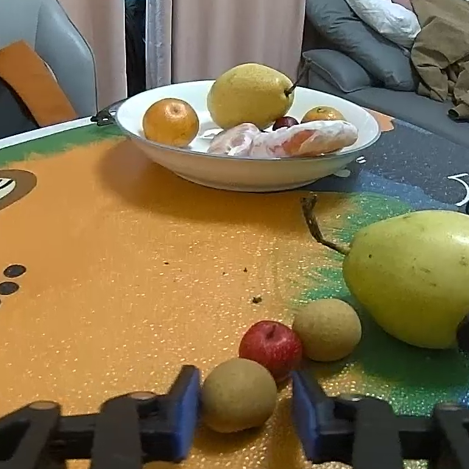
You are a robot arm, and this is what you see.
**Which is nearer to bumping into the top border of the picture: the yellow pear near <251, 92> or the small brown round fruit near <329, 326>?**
The yellow pear.

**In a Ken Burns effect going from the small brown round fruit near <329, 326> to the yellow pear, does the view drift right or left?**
Left.

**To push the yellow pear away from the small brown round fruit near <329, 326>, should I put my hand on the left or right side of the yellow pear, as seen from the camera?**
Right.

